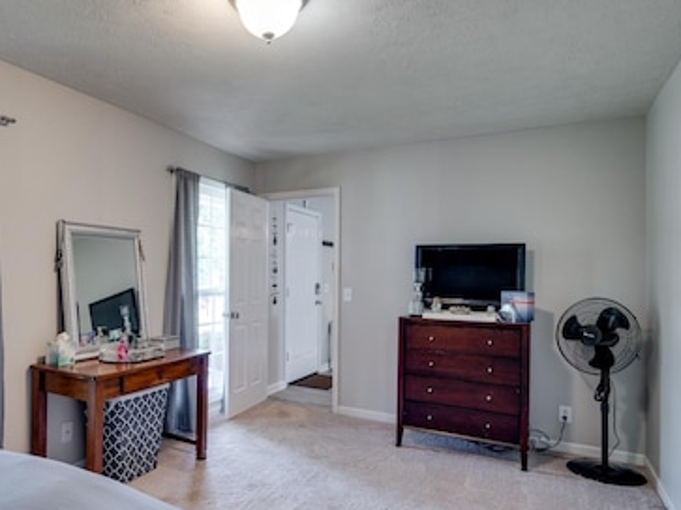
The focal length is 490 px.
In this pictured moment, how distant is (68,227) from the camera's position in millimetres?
2873

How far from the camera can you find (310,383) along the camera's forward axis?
18.9ft

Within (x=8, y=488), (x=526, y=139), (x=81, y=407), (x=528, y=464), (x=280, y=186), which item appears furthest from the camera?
(x=280, y=186)

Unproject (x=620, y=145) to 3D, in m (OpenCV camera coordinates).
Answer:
(1.90, -0.74, 3.89)

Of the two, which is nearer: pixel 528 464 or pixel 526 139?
pixel 528 464

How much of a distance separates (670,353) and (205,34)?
9.83ft

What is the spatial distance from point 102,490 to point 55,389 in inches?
71.3

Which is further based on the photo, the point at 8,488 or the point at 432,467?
the point at 432,467

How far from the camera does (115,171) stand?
3288 millimetres

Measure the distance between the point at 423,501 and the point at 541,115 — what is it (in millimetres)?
2711

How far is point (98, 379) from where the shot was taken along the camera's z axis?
2453mm

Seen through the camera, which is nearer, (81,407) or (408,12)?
(408,12)

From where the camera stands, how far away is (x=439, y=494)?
293cm

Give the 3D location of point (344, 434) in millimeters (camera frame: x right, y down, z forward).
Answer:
(7, 1471, 3947)

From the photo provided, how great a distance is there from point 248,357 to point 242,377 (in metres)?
0.20

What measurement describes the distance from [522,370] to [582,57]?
189 centimetres

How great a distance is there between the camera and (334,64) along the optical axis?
9.21 ft

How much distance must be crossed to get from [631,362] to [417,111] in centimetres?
217

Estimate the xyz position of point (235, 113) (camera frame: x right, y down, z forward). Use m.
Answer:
(-0.77, -0.98, 3.51)

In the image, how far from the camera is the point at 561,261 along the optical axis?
3955mm

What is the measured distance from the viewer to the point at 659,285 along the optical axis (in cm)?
330

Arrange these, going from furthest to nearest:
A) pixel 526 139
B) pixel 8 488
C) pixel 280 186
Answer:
pixel 280 186 > pixel 526 139 > pixel 8 488

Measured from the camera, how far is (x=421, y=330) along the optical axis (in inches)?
147
